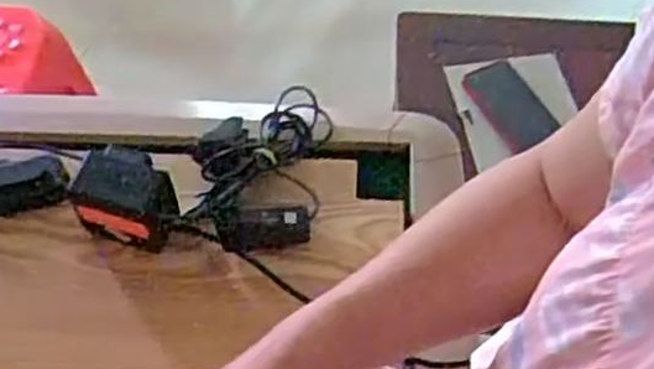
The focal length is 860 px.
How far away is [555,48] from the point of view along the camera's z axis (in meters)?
1.36

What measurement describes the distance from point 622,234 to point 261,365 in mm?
212

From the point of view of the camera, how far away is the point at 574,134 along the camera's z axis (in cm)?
52.0

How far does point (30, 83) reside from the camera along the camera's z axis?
112.3 centimetres

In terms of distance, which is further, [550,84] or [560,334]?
[550,84]

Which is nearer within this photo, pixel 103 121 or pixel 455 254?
pixel 455 254

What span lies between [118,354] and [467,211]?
335 mm

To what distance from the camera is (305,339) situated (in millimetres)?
493

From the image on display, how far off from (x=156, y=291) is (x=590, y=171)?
14.96 inches

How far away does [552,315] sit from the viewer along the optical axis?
15.96 inches

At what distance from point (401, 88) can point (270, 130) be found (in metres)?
0.54

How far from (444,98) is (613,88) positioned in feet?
2.94

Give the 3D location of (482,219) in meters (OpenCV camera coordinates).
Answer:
(0.089, 0.021, 0.511)

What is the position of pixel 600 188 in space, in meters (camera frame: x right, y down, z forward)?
(0.150, 0.003, 0.499)

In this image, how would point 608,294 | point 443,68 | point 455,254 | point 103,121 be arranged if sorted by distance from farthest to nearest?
point 443,68 > point 103,121 > point 455,254 > point 608,294

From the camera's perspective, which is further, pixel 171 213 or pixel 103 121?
pixel 103 121

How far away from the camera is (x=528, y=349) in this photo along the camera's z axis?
0.42 m

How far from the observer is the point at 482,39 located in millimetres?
1349

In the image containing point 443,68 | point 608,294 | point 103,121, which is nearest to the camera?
point 608,294

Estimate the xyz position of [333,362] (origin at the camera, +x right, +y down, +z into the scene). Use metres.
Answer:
(0.004, 0.104, 0.502)

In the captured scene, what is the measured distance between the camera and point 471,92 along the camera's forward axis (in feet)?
4.36

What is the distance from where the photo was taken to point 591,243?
39.7cm

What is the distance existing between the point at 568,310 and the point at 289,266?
0.37m
